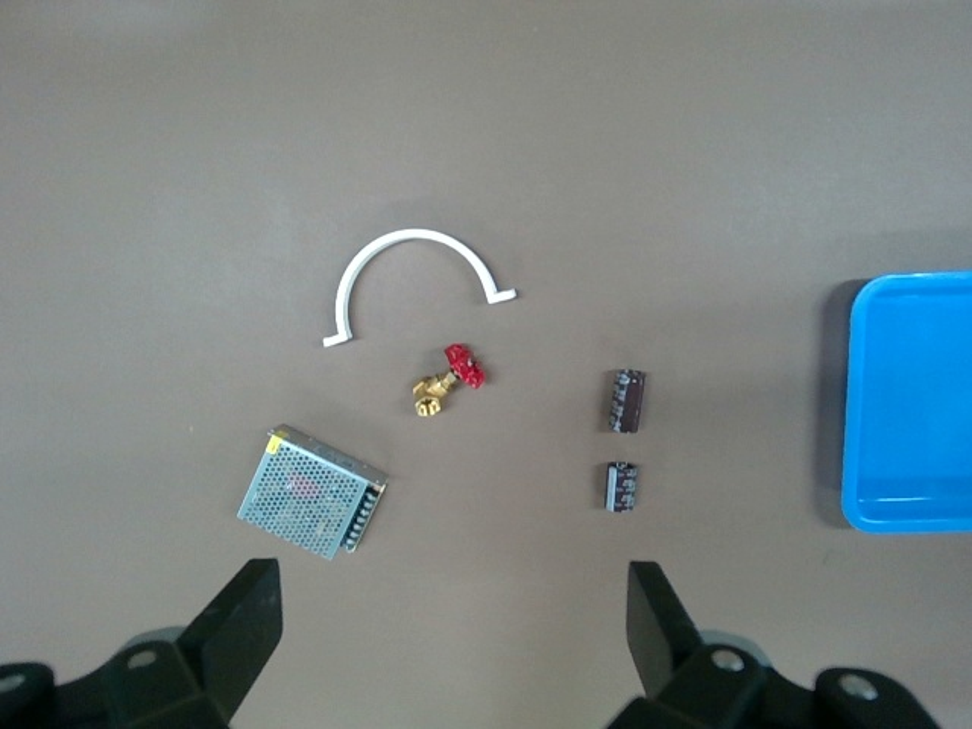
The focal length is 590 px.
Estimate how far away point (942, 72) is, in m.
0.563
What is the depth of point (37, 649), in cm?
68.1
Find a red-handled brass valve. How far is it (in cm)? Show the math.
Pixel: (433, 388)
Opposite edges: (414, 397), (474, 360)
Size in the image = sqrt((474 - 414)^2 + (397 - 360)^2) = 70 px
True size: about 7.3 cm
Depth = focal length * true size / size in the image = 590 * 7.3 / 70 = 61.5 cm
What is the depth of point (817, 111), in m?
0.571
